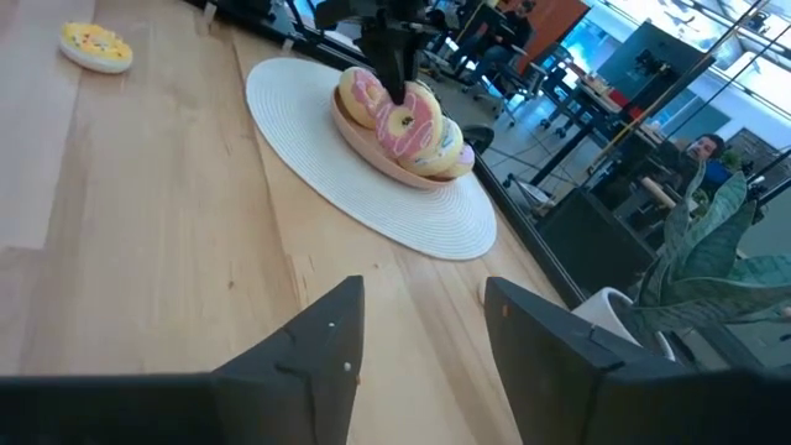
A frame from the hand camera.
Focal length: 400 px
[request] Looking through the gripper camera, what's the vertical distance between the gripper's aim line and the small yellow donut at <361, 88>?
[reply] It's 4.1 centimetres up.
[request] Is the pink donut at <410, 121> less than 62 centimetres from the gripper's fingertips?
[reply] Yes.
[request] Sideways adjustment for the small yellow donut at <361, 88>?
[reply] Probably 5.0 centimetres left.
[request] How far past the fingertips, in the pointing direction, is the small yellow donut at <361, 88>?
[reply] Something like 42.3 centimetres.
